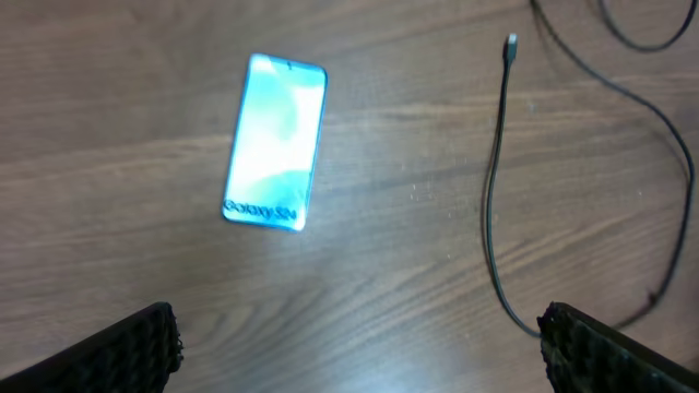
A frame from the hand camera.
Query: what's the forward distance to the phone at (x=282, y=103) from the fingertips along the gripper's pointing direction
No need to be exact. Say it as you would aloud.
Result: ten inches
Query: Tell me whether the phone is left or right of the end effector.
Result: left
